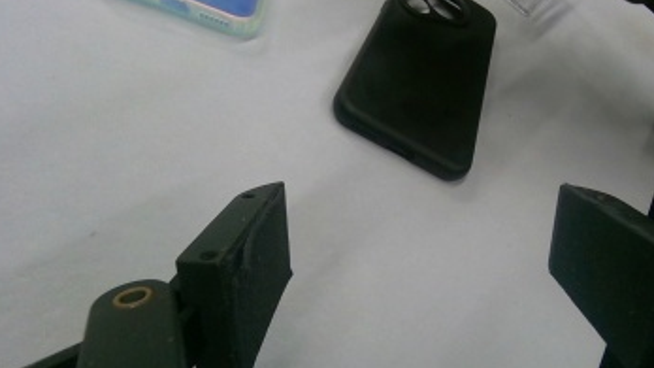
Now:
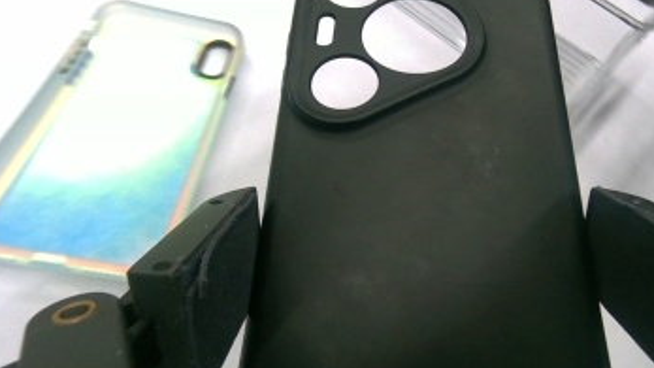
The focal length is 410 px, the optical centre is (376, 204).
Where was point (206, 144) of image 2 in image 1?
out of view
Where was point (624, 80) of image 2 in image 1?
[569, 1]
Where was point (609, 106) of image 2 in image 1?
[559, 14]
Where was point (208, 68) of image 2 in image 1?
out of view
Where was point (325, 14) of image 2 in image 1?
out of view
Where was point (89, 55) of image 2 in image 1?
out of view
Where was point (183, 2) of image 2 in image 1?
out of view
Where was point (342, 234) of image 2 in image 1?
out of view
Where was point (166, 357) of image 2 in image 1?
on the gripper
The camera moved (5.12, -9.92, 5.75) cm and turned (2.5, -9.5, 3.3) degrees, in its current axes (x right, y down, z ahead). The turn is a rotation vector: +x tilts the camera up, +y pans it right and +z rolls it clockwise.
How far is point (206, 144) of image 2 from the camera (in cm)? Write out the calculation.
Match in image 1: out of view, so can't triangulate
Depth by eye ~ 19.2 cm
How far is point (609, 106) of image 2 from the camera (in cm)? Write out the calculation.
Match in image 1: (559, 14)
Lens distortion: small
Without the rotation = (559, 14) rotated by (-2.5, 9.5, -3.3) degrees = (631, 6)
Disparity in y = 6 - 106 = -100 px
Pixels from centre = 6 - 204 = -198 px
Depth = (focal length * move down - pixels from centre * move ahead) / disparity = (410 * (-9.92) - (-198) * 5.75) / (-100) = (-4067.2 - (-1138.5)) / (-100) = -2928.7 / (-100) = 29.3 cm
